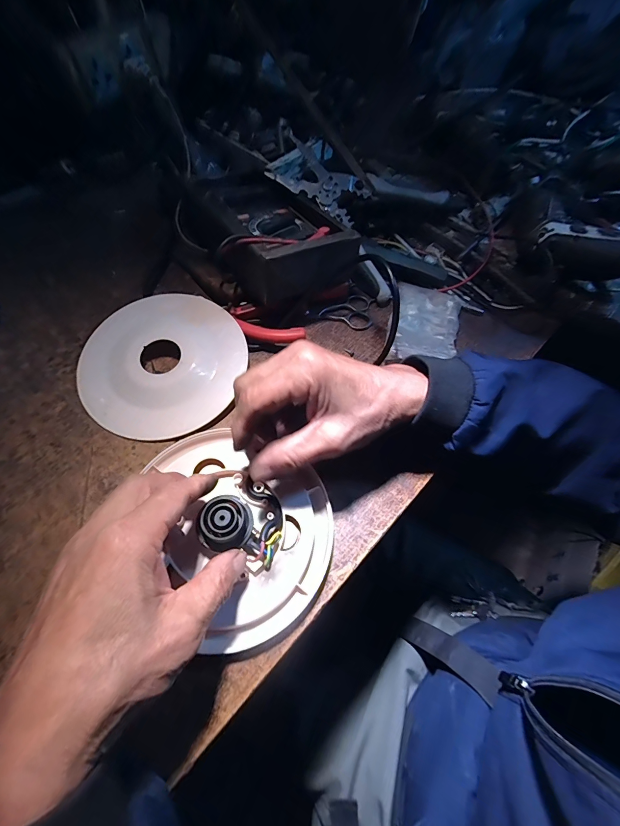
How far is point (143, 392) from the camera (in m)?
0.318
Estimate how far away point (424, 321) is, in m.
0.360
